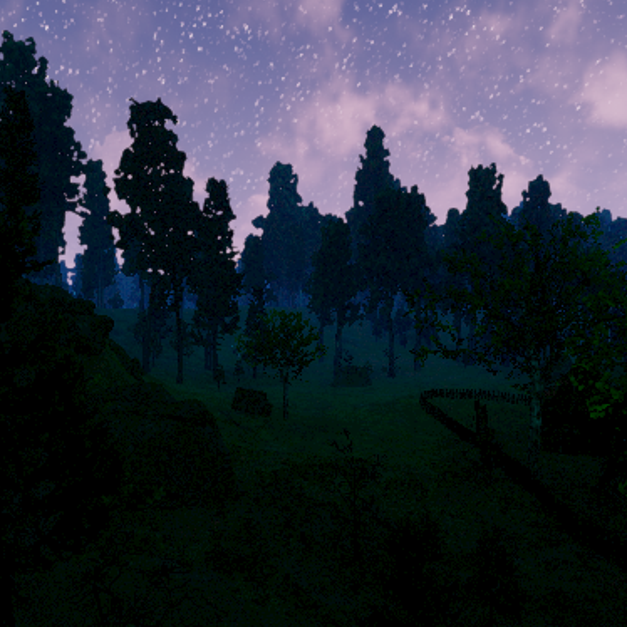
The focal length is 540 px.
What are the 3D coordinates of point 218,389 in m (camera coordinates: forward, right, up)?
(75.53, -13.63, -10.91)

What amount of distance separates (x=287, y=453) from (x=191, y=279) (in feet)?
144

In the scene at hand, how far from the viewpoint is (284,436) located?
43.9 m

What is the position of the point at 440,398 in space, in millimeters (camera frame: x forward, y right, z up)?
(68600, 15519, -10566)

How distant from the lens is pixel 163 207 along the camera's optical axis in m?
75.8

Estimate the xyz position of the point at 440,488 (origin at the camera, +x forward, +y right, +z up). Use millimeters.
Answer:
(34020, 7777, -10903)

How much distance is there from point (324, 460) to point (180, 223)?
50510 millimetres

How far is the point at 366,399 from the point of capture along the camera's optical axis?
245 feet

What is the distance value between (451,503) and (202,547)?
16.5 metres

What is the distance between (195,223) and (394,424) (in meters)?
41.6

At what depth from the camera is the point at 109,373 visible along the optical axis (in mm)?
40625

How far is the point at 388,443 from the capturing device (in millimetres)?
45041

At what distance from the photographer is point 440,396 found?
232 feet

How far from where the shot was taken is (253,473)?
111 feet

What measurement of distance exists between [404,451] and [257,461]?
491 inches

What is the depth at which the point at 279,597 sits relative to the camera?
19.4 metres

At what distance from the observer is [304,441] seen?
142 feet
